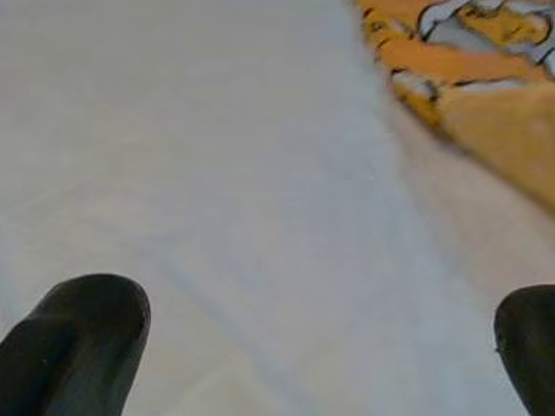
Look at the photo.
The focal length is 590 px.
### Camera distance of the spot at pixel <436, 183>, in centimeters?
43.3 cm

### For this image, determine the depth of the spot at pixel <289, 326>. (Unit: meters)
0.324 m

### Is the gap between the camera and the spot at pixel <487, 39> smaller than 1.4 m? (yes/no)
Yes

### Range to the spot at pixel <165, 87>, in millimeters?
574 mm

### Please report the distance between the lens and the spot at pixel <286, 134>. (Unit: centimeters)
49.7 cm

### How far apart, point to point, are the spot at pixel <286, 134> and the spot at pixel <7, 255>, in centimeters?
23.6 cm

